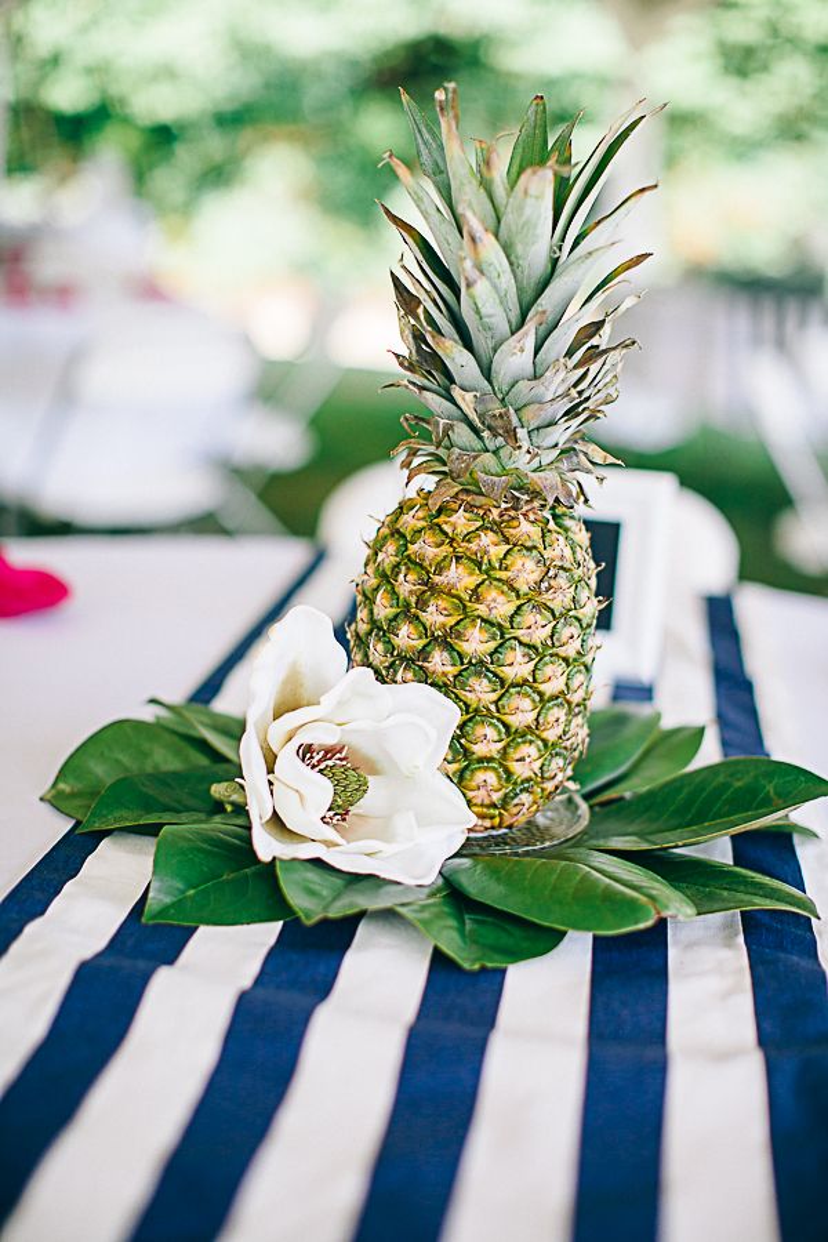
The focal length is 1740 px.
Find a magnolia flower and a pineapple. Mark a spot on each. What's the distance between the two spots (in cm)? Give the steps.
Magnolia flower: pixel (348, 762), depth ≈ 75.7 cm
Pineapple: pixel (500, 447), depth ≈ 77.3 cm
Gap across the image ≈ 15.3 cm
Depth gap = 77.3 - 75.7 = 1.6 cm
Total distance = √(gap across the image² + depth gap²) = √(15.3² + 1.6²) = 15.4 cm
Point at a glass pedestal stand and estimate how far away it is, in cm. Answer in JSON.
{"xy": [533, 830], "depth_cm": 80.7}
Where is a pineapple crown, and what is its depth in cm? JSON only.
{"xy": [508, 307], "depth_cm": 75.3}
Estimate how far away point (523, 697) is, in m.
0.770
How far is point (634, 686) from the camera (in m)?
1.052
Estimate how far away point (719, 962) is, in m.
0.721
